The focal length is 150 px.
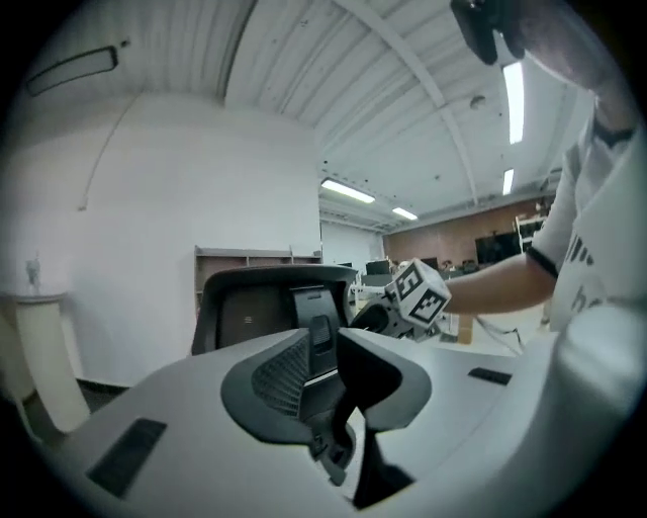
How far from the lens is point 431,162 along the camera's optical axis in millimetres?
2205

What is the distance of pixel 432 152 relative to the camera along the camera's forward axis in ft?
6.37

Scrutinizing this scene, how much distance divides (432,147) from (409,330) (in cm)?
293.4

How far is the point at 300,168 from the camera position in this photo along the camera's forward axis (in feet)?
4.58

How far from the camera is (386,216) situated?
494.2 centimetres

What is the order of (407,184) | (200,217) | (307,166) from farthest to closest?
(407,184) > (307,166) > (200,217)

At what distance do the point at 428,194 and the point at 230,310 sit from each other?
4.75 metres

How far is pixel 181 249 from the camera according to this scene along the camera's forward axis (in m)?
0.78

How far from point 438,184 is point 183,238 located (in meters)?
4.52

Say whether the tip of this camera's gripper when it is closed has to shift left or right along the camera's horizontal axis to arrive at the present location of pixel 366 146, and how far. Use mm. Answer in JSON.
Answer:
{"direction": "right", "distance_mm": 642}

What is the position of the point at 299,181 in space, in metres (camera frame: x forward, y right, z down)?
(1.371, -0.224, -0.717)

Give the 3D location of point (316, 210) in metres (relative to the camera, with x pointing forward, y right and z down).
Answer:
(1.451, -0.060, -0.441)

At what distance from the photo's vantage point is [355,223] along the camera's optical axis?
16.499 ft

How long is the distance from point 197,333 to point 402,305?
34.2 centimetres

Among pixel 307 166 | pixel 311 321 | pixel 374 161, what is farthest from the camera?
pixel 374 161

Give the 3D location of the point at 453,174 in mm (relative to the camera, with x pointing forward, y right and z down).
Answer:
(2460, 2806, -1762)

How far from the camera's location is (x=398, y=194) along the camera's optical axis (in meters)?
3.52

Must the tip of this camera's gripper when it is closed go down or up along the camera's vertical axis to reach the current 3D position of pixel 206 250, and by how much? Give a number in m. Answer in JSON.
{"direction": "up", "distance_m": 0.090}

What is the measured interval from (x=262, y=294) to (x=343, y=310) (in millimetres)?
202

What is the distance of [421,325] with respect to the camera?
0.709 ft

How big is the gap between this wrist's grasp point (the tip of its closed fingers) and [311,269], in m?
0.12

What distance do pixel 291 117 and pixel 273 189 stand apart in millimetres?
1067

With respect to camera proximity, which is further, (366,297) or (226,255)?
(366,297)

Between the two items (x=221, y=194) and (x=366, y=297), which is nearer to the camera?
(x=221, y=194)

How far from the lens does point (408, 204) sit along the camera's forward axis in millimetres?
4147

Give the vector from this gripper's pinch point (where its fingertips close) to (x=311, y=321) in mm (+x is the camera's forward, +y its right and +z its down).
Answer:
(77, -22, 30)

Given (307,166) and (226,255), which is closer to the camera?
(226,255)
